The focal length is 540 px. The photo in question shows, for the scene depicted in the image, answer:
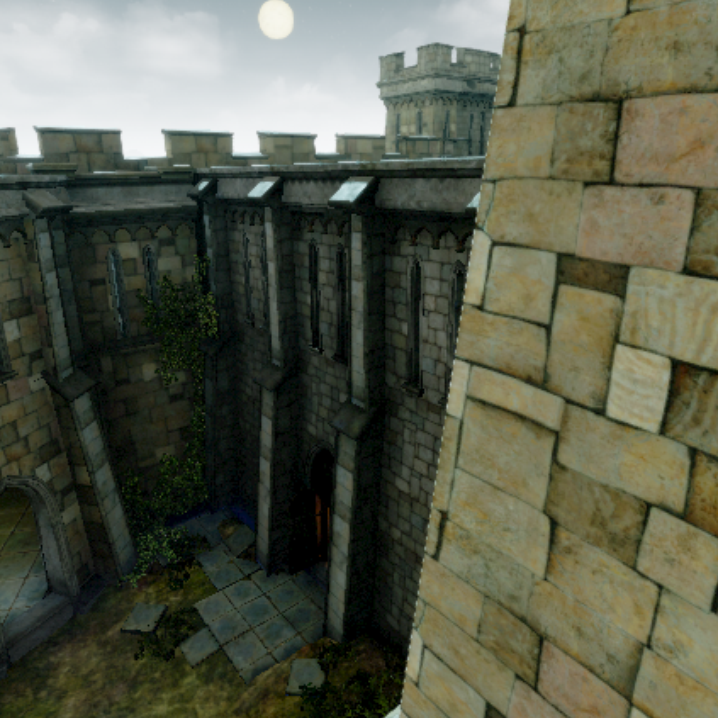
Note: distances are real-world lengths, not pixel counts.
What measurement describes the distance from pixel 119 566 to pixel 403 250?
11.1 metres

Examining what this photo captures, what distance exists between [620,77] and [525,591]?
2796 mm

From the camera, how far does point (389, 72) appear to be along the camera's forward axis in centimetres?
2776

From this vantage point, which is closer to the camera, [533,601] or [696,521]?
[696,521]

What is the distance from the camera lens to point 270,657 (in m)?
12.4

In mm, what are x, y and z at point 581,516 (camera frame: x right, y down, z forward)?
(1162, 817, 2972)

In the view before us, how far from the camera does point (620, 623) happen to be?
9.54 ft

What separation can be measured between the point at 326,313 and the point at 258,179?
12.3 feet

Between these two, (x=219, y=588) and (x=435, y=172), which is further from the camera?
(x=219, y=588)

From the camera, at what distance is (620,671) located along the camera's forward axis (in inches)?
116

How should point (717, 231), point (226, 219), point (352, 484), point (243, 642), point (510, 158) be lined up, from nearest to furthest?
point (717, 231)
point (510, 158)
point (352, 484)
point (243, 642)
point (226, 219)

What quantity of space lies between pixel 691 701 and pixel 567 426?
1.33 m

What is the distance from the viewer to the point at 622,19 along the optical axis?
2386 millimetres

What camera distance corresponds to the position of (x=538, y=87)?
273cm

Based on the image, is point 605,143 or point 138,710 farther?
point 138,710

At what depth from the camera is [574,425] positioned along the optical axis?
291 centimetres

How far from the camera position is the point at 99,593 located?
14.2m

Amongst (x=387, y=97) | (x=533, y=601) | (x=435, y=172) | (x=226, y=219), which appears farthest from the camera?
(x=387, y=97)

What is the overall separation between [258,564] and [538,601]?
13.0 meters

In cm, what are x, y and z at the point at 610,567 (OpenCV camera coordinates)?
(127, 105, 290)

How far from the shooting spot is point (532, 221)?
289 centimetres

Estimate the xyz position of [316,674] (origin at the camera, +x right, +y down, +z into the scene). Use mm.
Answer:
(-898, 6388, 11518)

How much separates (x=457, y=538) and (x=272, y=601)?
11.6 metres
